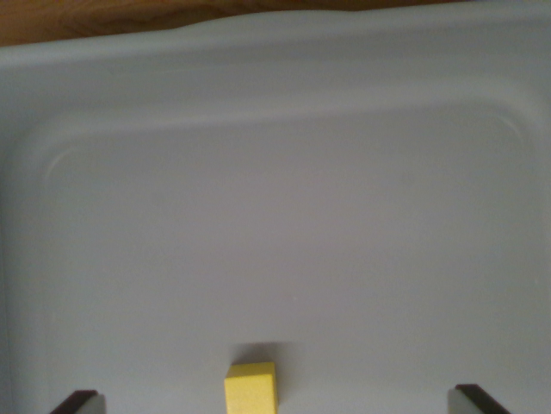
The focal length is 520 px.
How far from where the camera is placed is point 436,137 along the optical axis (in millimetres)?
511

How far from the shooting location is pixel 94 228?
52.4 cm

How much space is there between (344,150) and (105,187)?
240mm

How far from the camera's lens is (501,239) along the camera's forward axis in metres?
0.505

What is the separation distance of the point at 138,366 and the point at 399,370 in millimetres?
253

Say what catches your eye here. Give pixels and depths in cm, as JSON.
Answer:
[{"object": "pale grey tray", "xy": [275, 216], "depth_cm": 51.7}, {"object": "small yellow cube", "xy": [251, 388], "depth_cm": 46.6}]

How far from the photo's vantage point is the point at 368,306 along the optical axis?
510 mm

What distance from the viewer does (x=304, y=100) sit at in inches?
20.23

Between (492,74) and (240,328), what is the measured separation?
341 mm

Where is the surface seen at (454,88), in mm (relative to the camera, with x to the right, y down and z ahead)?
(167, -119, 507)

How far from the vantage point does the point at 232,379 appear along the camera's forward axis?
46.8 cm

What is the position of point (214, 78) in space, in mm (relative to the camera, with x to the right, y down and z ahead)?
(-60, -125, 490)

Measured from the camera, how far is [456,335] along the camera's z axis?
504 millimetres

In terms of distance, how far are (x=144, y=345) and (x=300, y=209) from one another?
20.4 centimetres

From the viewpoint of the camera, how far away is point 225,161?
0.520 meters
